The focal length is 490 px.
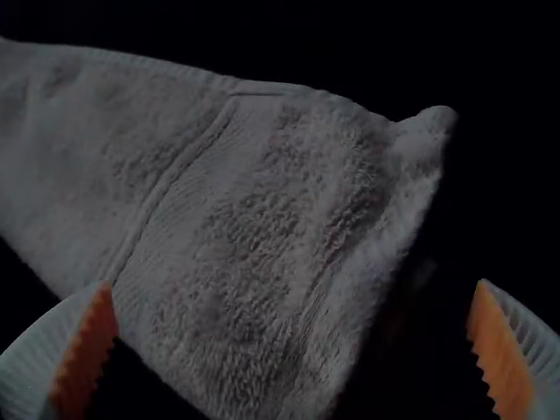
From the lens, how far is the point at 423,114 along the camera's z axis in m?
0.144
